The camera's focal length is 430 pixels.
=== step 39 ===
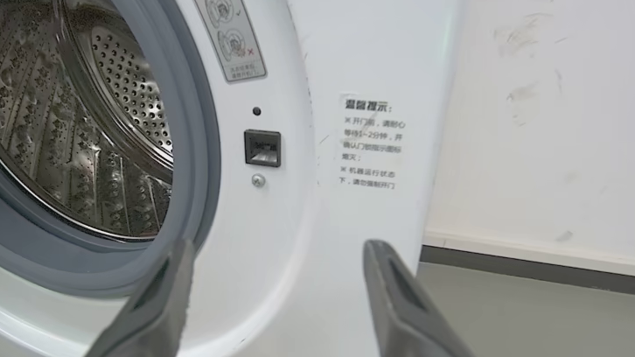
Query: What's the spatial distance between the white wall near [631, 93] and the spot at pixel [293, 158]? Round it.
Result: 70 centimetres
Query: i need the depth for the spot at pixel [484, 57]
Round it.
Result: 77 centimetres
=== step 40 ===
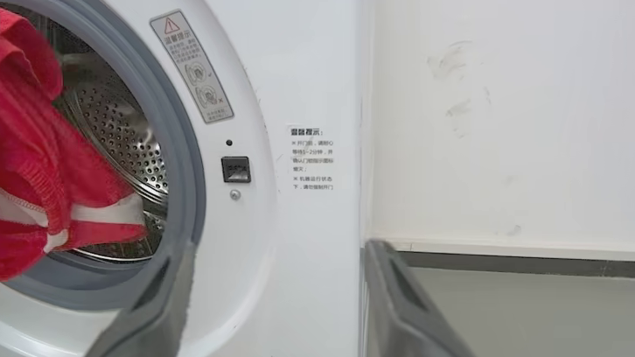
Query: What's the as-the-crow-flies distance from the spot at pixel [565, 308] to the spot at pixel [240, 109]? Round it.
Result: 84 centimetres
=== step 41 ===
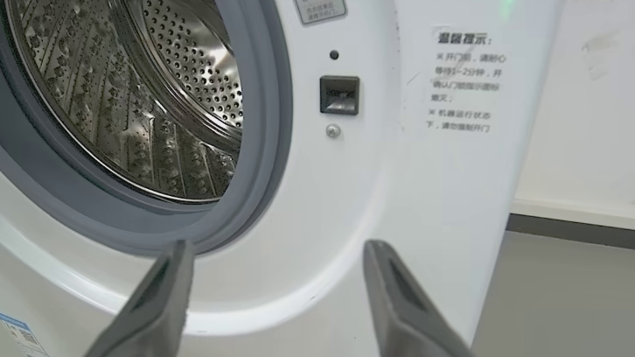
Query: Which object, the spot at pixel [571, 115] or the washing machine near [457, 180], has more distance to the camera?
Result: The spot at pixel [571, 115]
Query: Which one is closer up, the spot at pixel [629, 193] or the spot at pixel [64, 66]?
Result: The spot at pixel [64, 66]
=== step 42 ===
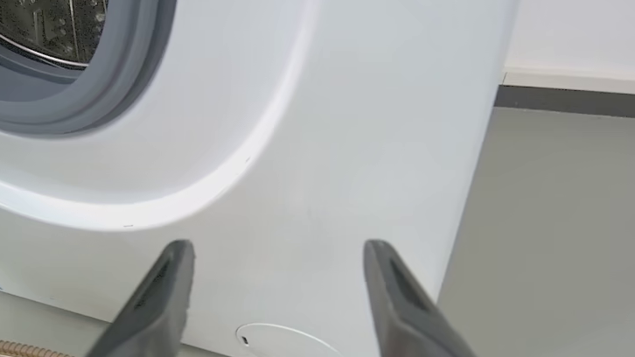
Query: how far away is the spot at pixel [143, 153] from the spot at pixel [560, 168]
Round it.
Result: 64 centimetres
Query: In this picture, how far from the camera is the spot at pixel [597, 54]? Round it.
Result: 74 centimetres
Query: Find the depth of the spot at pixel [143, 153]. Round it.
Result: 29 centimetres
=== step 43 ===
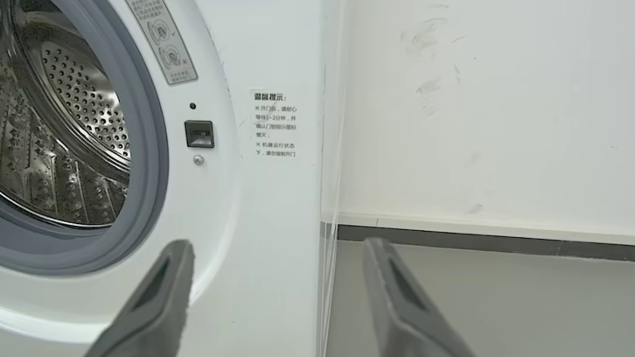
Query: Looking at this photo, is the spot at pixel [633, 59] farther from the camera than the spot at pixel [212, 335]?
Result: Yes
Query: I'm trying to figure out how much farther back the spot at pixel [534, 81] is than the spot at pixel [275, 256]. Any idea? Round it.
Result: 49 centimetres
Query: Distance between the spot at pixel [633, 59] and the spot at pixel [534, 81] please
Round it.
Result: 16 centimetres
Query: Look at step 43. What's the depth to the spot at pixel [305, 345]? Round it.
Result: 41 centimetres
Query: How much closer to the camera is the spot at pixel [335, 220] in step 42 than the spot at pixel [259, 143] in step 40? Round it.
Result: 8 centimetres
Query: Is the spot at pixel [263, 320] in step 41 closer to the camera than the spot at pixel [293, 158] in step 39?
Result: No
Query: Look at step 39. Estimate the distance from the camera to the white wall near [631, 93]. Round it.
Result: 73 centimetres
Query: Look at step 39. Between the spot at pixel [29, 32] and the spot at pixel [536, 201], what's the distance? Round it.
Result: 91 centimetres
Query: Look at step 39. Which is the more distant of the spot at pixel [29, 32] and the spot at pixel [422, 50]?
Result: The spot at pixel [29, 32]
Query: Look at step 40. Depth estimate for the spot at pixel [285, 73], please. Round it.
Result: 29 centimetres
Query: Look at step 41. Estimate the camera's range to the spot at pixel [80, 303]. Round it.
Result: 45 centimetres
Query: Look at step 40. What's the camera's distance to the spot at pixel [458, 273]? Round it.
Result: 100 centimetres
